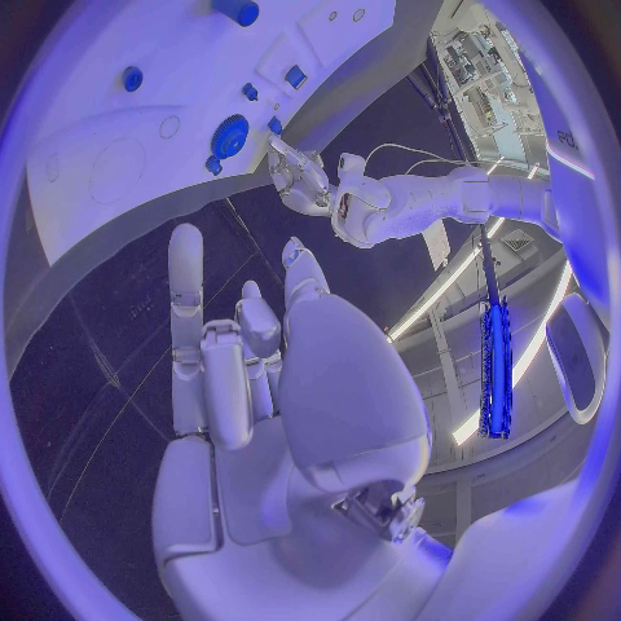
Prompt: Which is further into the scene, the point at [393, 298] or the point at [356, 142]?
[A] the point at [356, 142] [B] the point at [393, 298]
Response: [B]

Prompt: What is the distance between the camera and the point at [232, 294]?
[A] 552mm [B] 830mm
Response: [B]

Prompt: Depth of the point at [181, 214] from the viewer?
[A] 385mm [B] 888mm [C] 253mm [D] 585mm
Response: [C]

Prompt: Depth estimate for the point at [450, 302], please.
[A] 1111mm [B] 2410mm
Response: [B]

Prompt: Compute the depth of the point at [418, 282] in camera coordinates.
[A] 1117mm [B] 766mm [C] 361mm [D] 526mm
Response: [A]

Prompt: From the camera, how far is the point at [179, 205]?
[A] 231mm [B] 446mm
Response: [A]

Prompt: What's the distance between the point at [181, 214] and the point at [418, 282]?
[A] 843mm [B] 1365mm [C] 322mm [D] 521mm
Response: [B]

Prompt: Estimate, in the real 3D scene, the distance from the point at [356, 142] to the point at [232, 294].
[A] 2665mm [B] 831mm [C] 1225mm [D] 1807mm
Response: [B]

